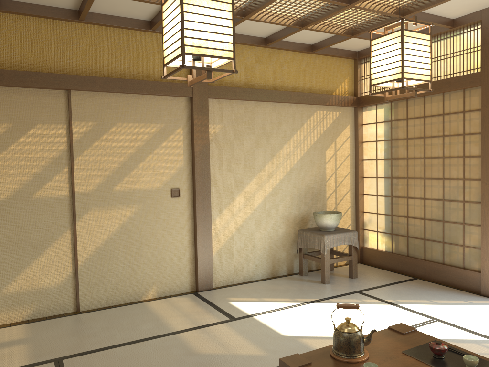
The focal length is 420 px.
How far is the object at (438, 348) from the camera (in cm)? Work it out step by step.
Endpoints: (429, 347), (448, 347)
Actual span ~ 10.7 cm
Span in pixels = 448 - 429 = 19 px
Distance from the camera = focal length * actual span / span in pixels = 420 * 10.7 / 19 = 236.5 cm
